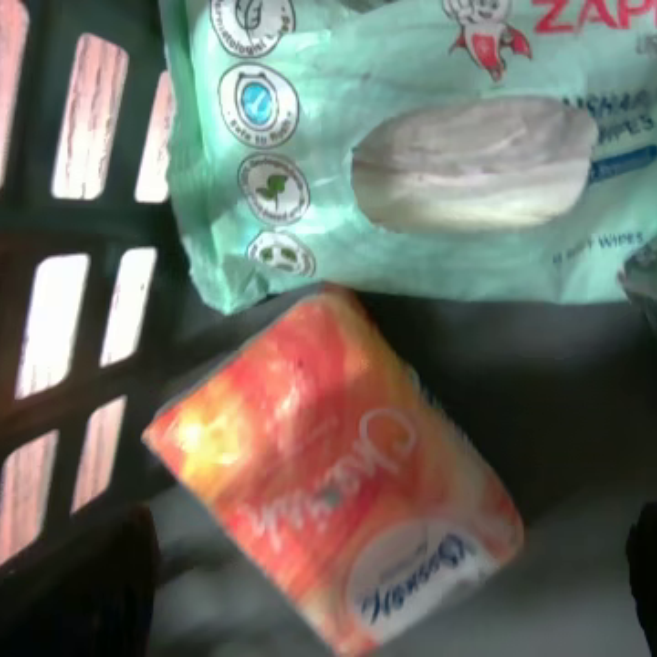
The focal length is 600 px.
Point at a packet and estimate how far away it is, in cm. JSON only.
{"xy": [349, 490], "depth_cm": 12.7}
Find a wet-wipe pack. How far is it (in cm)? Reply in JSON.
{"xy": [563, 110], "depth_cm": 10.2}
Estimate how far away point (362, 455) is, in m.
0.13
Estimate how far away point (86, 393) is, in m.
0.12
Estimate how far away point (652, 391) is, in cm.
14.8
